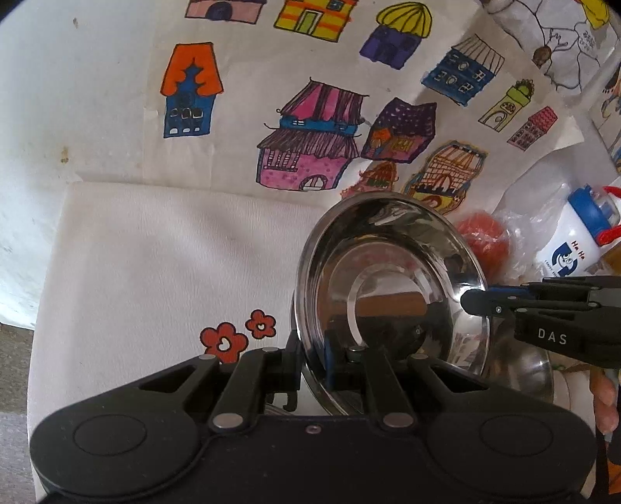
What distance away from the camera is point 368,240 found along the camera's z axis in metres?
0.187

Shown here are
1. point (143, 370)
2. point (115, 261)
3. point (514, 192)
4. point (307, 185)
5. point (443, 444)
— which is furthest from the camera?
point (514, 192)

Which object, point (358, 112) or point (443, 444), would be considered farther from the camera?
point (358, 112)

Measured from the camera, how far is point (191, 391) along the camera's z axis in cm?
6.9

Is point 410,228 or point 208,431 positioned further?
point 410,228

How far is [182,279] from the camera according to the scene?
19.3 centimetres

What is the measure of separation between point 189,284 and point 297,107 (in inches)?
5.79

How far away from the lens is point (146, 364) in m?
0.156

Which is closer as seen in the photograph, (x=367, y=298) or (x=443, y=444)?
(x=443, y=444)

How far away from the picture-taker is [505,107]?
0.602 ft

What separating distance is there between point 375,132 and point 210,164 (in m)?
0.135

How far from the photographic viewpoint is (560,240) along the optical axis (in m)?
0.269

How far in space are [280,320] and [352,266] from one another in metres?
0.067

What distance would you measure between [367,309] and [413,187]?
14.9cm

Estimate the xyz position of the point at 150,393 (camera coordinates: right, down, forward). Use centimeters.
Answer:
(-4.5, 3.5, 6.5)

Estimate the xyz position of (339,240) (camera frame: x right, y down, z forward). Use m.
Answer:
(0.016, -0.016, 0.176)

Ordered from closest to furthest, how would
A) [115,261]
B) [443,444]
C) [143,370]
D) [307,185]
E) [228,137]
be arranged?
[443,444] → [143,370] → [115,261] → [228,137] → [307,185]

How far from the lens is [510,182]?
0.272m

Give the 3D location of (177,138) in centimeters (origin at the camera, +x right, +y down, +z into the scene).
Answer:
(-10.4, -9.8, 18.9)

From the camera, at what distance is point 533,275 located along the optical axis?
0.913ft

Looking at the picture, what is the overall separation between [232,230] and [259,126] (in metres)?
0.086

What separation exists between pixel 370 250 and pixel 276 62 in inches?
5.46

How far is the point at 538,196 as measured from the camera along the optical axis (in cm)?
28.5
